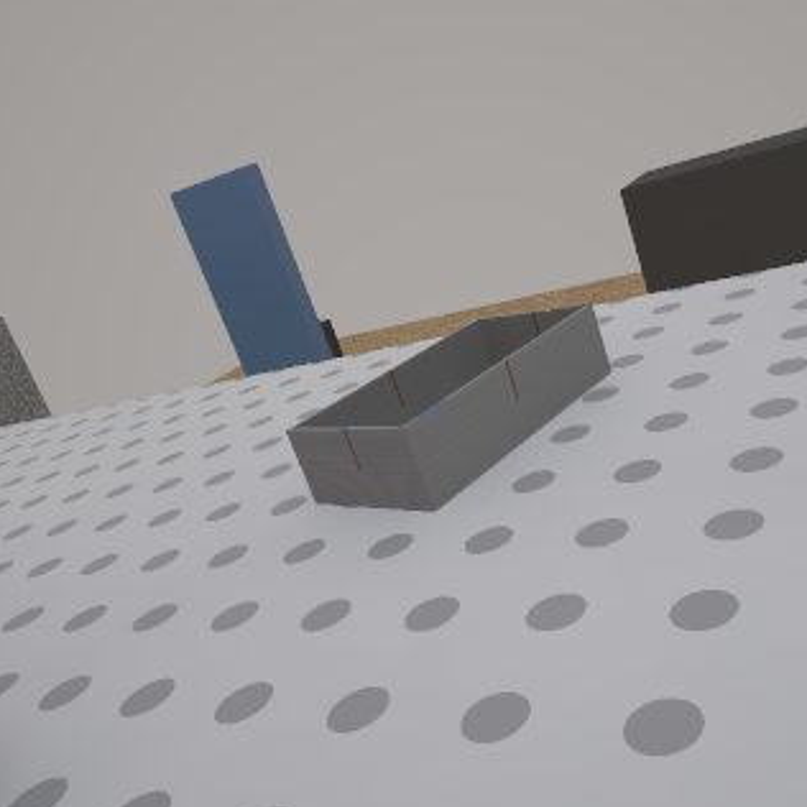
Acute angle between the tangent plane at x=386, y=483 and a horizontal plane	90 deg
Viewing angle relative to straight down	75 deg
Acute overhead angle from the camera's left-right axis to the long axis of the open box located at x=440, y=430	45 deg
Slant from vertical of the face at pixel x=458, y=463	0 deg
